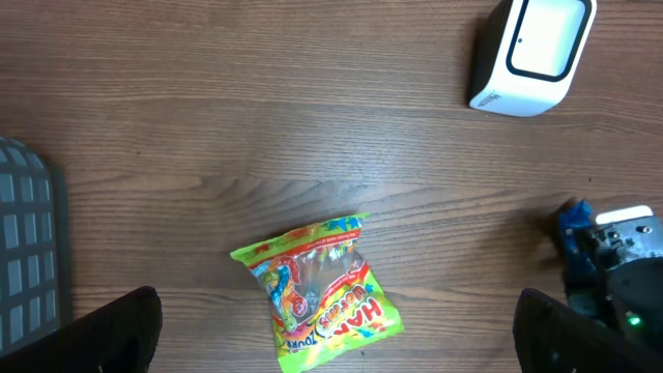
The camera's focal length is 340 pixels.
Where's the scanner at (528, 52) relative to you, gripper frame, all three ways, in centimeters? 20.2 centimetres to the right, 4.6 centimetres up and 30.0 centimetres forward.
